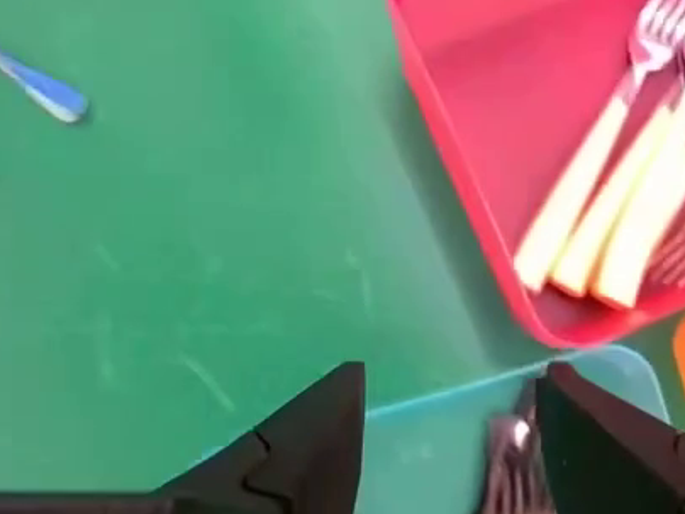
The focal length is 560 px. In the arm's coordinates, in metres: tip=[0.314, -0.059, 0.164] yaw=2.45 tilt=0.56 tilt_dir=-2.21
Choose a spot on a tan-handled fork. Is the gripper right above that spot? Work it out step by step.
Tan-handled fork: pixel (665, 21)
Spot straight below the gripper: (433, 398)
Offset right in the image ≈ 0.127 m
Offset up in the image ≈ 0.199 m
Image right, in the arm's axes = (cos(yaw), sin(yaw)) = (cos(2.45), sin(2.45)) = (-0.770, 0.638)
Image up, in the arm's axes = (-sin(yaw), cos(yaw)) = (-0.638, -0.770)
Move = offset right * image right + offset up * image up = 0.127 * (-0.770, 0.638) + 0.199 * (-0.638, -0.770) = (-0.225, -0.072) m
Target = tip + move = (0.314, -0.059) + (-0.225, -0.072) = (0.089, -0.131) m
Distance to move = sqrt((-0.225)^2 + (-0.072)^2) = 0.236 m
Lined up (within 0.02 m)? 0.236 >= 0.02, so no
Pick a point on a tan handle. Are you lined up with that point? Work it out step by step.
Tan handle: pixel (573, 270)
Spot straight below the gripper: (433, 398)
Offset right in the image ≈ 0.068 m
Offset up in the image ≈ 0.060 m
Image right, in the arm's axes = (cos(yaw), sin(yaw)) = (cos(2.45), sin(2.45)) = (-0.770, 0.638)
Image up, in the arm's axes = (-sin(yaw), cos(yaw)) = (-0.638, -0.770)
Move = offset right * image right + offset up * image up = 0.068 * (-0.770, 0.638) + 0.060 * (-0.638, -0.770) = (-0.091, -0.003) m
Target = tip + move = (0.314, -0.059) + (-0.091, -0.003) = (0.223, -0.062) m
Distance to move = sqrt((-0.091)^2 + (-0.003)^2) = 0.091 m
Lined up (within 0.02 m)? 0.091 >= 0.02, so no
